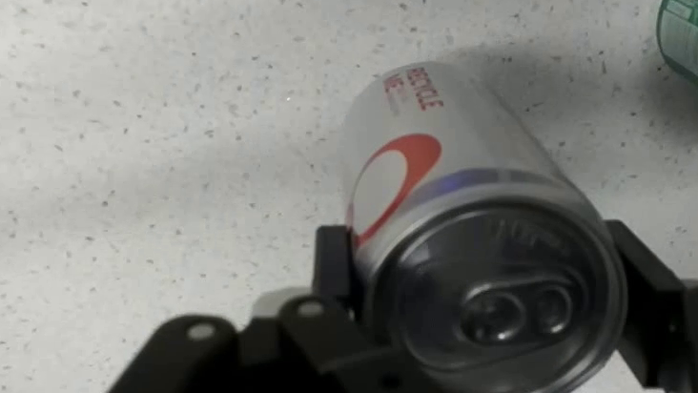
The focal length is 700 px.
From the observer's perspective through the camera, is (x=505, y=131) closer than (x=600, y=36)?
Yes

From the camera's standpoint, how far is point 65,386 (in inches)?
13.76

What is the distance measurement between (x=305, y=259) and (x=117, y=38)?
0.415 ft

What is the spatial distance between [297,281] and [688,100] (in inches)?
7.47

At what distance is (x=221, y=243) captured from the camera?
315 mm

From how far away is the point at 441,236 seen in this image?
14.1 centimetres

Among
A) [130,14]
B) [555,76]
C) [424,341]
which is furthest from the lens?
[555,76]

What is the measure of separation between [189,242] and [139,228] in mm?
23

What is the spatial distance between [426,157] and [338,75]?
0.128 m

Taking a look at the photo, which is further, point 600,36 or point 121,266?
point 121,266

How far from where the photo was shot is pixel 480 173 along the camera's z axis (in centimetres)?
14.6

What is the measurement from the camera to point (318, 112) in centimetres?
28.6

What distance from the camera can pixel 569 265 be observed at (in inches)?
5.66

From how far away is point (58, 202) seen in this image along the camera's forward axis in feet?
0.978

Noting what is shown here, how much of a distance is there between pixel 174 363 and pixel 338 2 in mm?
188

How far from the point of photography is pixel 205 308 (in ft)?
1.091

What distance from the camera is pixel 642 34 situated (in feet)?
0.920

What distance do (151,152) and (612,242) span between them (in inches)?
7.96

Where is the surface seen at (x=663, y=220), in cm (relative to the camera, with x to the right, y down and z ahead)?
(14.7, 1.1, 32.6)

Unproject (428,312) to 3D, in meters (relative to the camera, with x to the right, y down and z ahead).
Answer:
(0.017, 0.024, 0.147)

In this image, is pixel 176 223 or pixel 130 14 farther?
pixel 176 223

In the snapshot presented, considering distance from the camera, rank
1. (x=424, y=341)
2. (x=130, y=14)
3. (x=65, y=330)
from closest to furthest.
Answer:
(x=424, y=341)
(x=130, y=14)
(x=65, y=330)

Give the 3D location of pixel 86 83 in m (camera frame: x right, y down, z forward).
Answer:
(-0.104, -0.045, 0.273)
